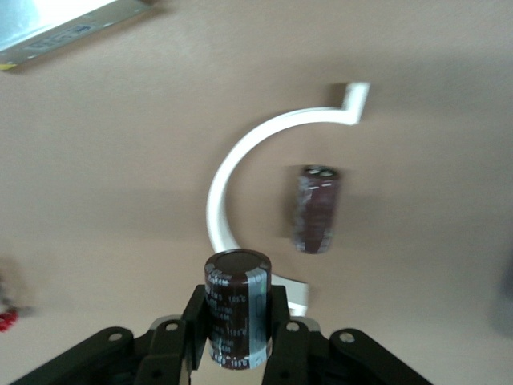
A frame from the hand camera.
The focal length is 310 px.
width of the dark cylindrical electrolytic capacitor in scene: 25 mm
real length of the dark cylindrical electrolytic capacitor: 51 mm
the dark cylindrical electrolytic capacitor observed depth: 126 mm
